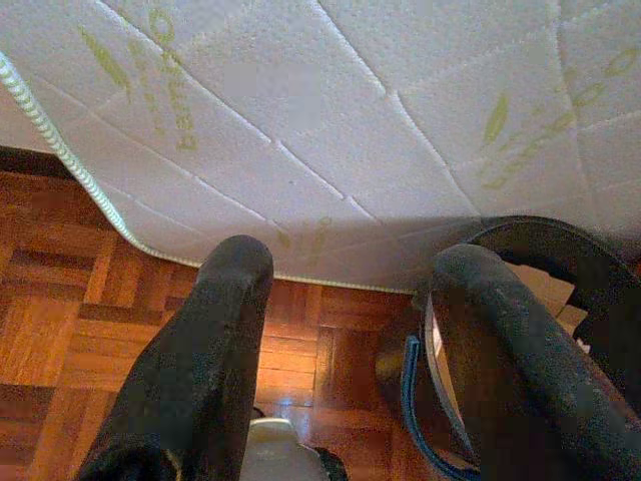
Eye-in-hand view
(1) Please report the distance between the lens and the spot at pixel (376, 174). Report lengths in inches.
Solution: Close to 15.0 inches.
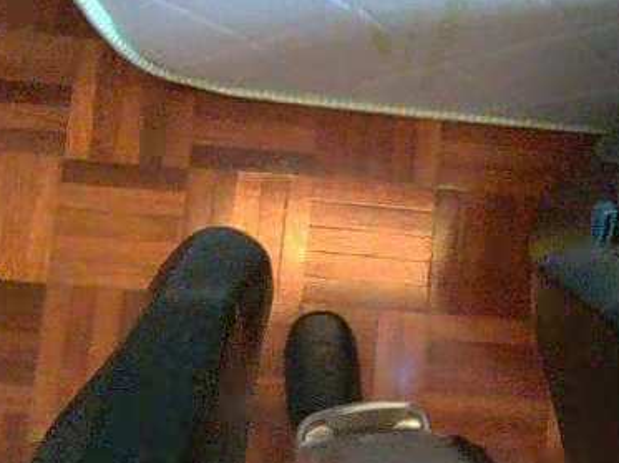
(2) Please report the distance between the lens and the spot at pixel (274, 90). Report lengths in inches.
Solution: Close to 24.9 inches.
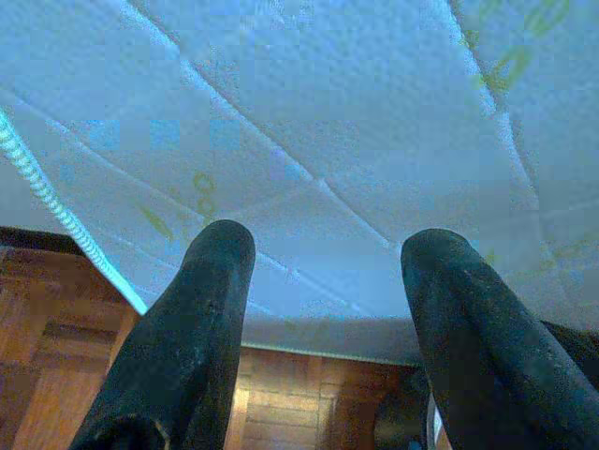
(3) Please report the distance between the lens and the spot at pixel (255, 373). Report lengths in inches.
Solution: Close to 26.0 inches.
